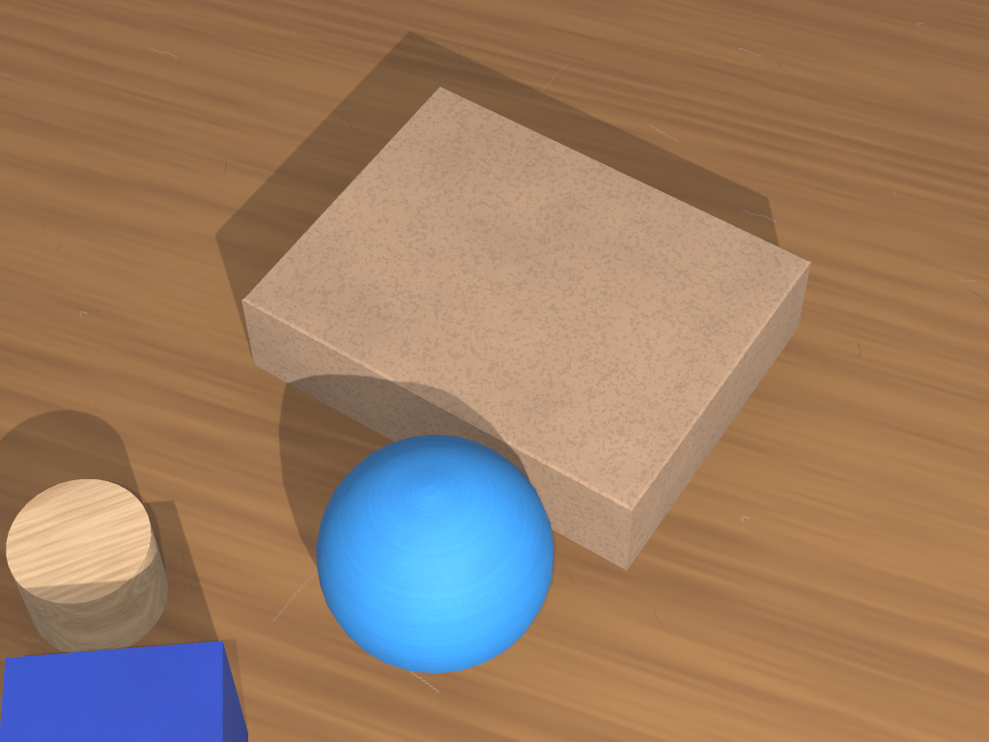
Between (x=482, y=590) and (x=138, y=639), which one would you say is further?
(x=138, y=639)

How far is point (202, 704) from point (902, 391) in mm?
250

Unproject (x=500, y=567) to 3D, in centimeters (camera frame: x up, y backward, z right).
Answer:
(-5.2, -50.8, 0.2)

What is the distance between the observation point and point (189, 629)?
56.0 cm

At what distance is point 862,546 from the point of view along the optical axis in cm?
57.4

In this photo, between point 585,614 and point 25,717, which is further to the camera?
point 585,614

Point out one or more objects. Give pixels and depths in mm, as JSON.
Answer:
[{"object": "cylinder", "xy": [88, 566], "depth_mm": 537}, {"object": "ball", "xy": [435, 554], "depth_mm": 502}]

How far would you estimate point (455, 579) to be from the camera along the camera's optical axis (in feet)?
1.651

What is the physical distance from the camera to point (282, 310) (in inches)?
23.00

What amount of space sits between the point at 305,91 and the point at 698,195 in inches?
5.81

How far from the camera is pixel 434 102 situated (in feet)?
2.081

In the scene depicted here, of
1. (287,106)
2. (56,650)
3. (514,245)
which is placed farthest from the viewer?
(287,106)

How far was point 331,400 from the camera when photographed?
602 mm

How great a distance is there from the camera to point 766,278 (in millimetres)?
589

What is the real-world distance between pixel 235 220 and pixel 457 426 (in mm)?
135

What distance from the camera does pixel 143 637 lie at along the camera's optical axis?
0.559 m

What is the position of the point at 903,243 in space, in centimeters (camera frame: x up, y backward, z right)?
(4.3, -64.2, 13.8)

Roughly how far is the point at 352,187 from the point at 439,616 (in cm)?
16.7
